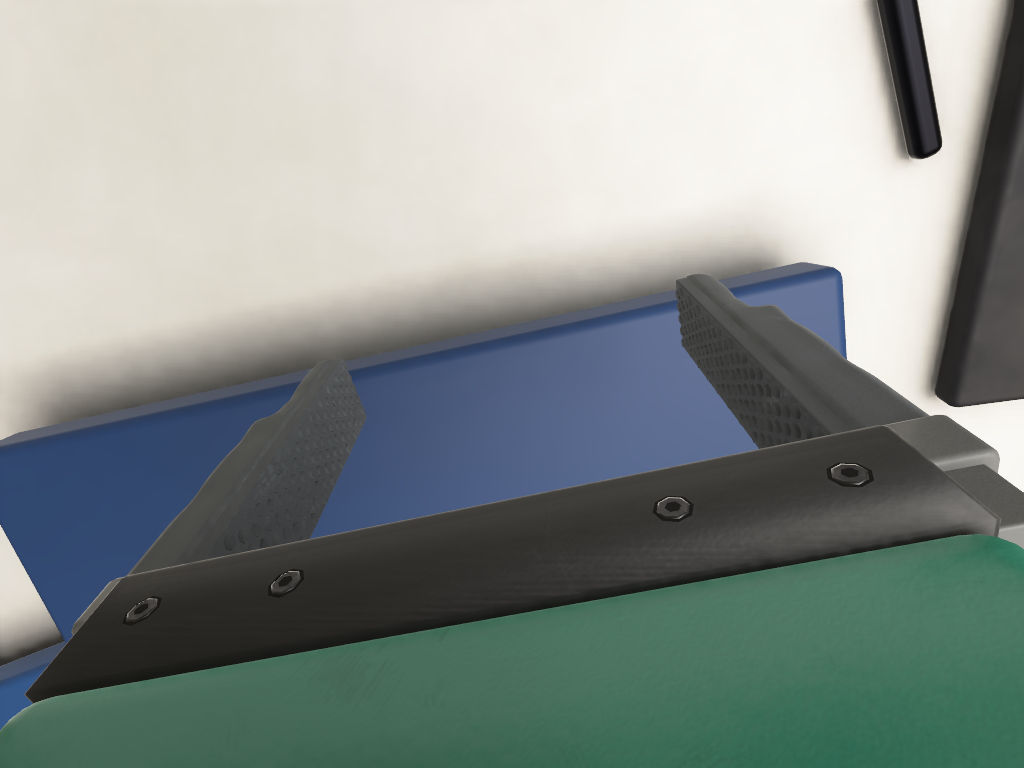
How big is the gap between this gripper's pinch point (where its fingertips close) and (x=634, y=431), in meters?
0.118

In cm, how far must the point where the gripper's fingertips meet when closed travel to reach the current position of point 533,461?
11.3

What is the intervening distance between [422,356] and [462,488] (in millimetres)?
73

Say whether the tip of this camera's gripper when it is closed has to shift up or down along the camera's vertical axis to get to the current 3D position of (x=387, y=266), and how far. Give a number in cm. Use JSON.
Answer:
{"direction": "up", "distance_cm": 5.4}

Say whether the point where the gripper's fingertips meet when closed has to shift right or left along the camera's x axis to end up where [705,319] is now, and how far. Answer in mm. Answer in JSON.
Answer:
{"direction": "right", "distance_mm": 51}

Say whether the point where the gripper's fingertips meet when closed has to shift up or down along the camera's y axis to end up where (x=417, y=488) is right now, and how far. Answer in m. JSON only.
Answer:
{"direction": "down", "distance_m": 0.066}

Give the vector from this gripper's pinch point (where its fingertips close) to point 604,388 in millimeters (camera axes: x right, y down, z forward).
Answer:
(45, 13, 88)

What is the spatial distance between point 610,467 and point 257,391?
0.185m

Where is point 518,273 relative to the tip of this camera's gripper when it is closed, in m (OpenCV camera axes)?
(0.003, -0.051, 0.122)

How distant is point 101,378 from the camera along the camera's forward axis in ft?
1.100

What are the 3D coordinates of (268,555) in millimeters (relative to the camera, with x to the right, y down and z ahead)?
(-34, 24, 79)

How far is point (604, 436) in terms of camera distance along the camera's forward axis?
28.1cm

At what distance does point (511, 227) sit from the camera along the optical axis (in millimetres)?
296

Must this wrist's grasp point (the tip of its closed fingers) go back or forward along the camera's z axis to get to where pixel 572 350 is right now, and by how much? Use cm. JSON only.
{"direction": "forward", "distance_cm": 8.3}

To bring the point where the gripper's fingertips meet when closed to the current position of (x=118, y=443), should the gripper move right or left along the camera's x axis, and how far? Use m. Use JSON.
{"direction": "left", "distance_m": 0.206}

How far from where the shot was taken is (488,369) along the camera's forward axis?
0.272m

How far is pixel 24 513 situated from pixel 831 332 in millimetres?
430

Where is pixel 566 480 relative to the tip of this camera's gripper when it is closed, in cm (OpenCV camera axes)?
(2.8, 6.1, 10.3)

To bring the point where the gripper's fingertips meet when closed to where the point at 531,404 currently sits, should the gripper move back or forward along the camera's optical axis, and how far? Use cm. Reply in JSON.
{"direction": "forward", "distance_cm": 9.2}

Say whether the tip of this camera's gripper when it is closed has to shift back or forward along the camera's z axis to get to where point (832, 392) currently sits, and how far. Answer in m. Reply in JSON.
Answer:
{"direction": "back", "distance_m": 0.087}
